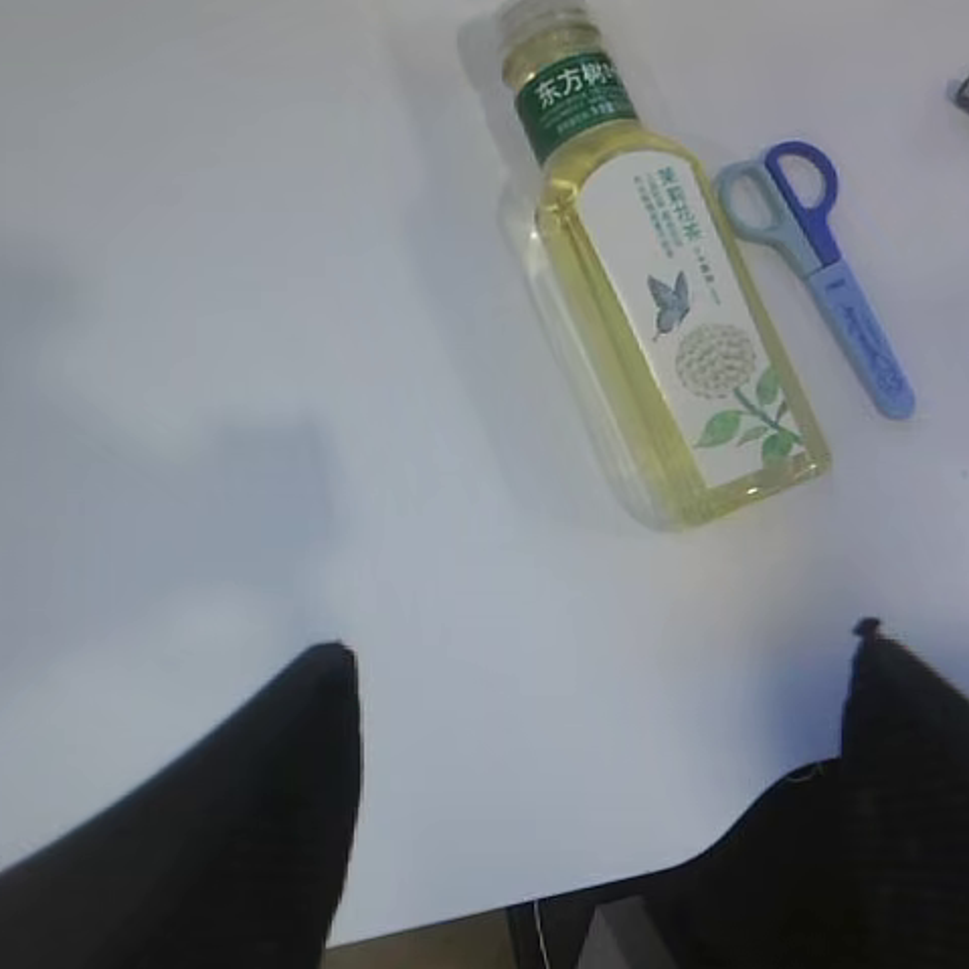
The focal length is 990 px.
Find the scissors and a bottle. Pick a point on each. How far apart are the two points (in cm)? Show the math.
Scissors: at (798, 231), depth ≈ 40.7 cm
Bottle: at (713, 421), depth ≈ 33.2 cm
Offset across the image ≈ 9.1 cm
Depth offset = 40.7 − 33.2 = 7.5 cm
Distance = √(offset across the image² + depth offset²) = √(9.1² + 7.5²) = 11.8 cm
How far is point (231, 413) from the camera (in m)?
0.376
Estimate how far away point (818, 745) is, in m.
0.381
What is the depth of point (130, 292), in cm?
37.9
